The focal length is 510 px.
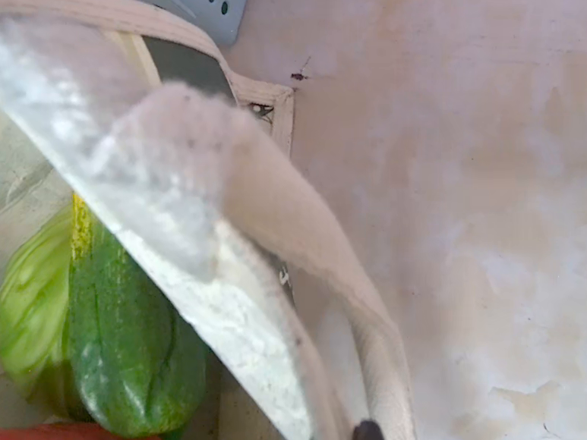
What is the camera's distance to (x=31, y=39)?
74 millimetres

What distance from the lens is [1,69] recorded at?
0.073m

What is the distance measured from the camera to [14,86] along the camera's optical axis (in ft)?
0.241

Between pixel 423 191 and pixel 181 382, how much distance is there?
14.3 cm

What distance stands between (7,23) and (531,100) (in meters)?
0.232

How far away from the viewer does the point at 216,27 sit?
28.6 centimetres

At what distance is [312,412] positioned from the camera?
0.083 m

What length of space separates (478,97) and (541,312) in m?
0.103

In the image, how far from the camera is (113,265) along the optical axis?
0.177 meters

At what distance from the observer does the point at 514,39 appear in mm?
246

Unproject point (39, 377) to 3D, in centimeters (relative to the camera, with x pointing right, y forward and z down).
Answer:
(-9.1, 20.6, 5.2)

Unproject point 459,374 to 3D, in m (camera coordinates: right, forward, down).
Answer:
(0.080, 0.244, 0.067)

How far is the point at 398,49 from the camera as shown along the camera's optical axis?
270 millimetres

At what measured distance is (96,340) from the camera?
17.8cm

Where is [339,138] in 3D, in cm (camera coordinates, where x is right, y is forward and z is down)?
(2.7, 27.9, -4.3)
